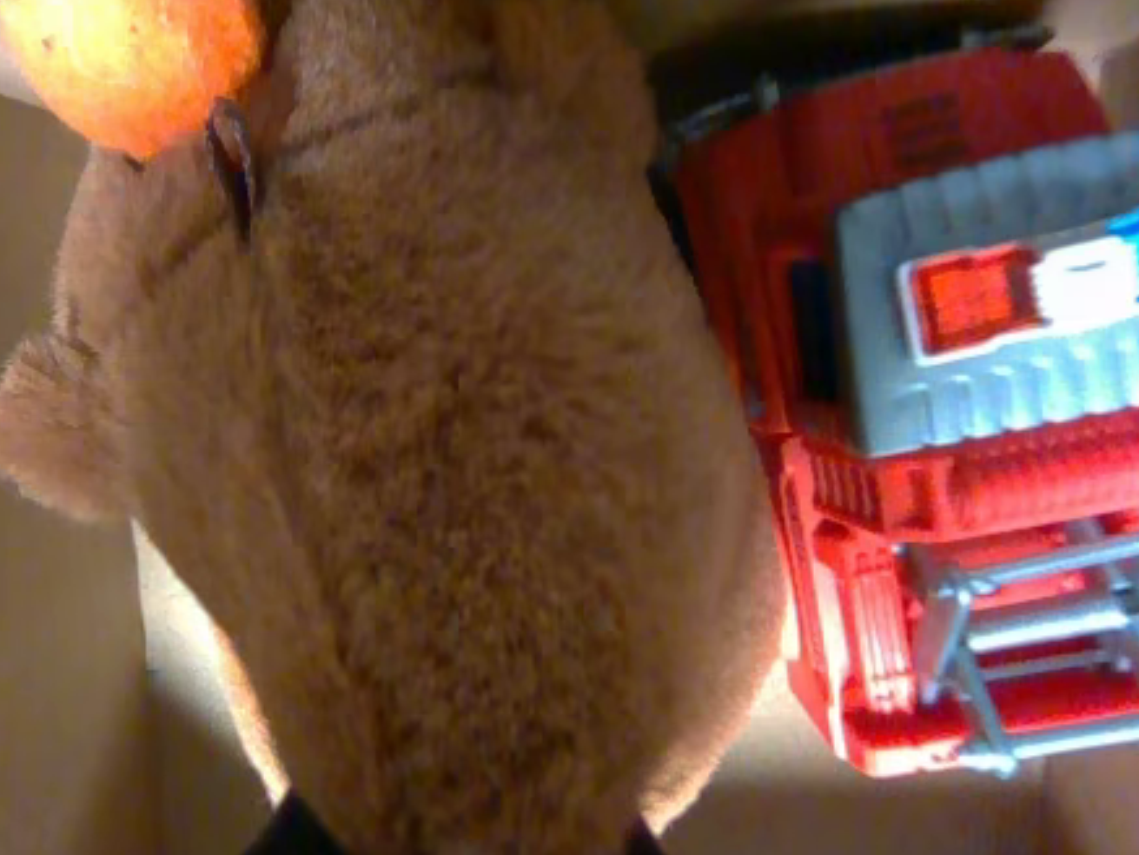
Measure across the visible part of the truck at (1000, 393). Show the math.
True size ~ 9.3 cm
Edge pixels: (932, 55), (1073, 750)
Apparent size = sqrt((1073 - 932)**2 + (750 - 55)**2) = 709 px
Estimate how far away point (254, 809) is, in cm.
18.1
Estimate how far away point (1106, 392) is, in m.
0.089
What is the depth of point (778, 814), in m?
0.170
